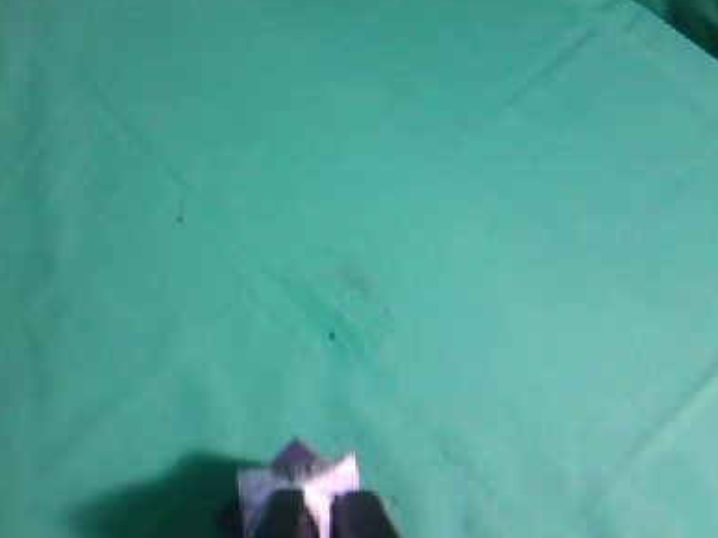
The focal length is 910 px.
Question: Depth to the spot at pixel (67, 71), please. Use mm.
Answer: Around 661 mm

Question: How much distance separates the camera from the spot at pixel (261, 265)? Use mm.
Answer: Around 595 mm

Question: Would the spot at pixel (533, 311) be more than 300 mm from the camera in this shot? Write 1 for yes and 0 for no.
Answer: 1

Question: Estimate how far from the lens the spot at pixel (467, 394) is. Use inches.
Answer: Around 22.0 in

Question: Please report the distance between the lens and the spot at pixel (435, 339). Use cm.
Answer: Around 57.5 cm

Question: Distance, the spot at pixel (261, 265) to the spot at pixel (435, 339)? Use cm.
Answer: Around 12.3 cm

